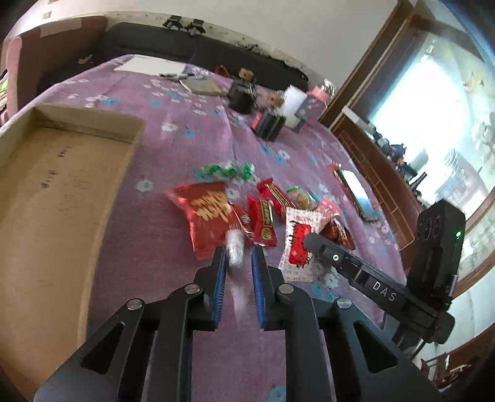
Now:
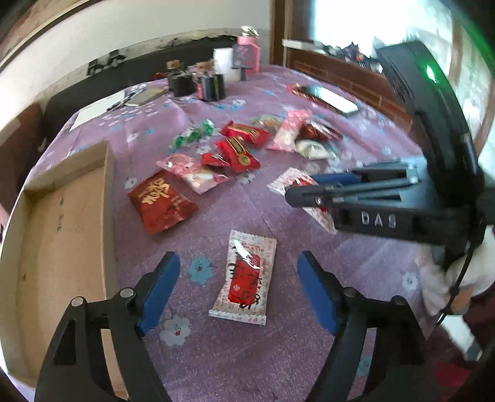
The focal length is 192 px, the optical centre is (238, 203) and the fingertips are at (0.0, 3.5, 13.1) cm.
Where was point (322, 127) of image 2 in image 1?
[343, 230]
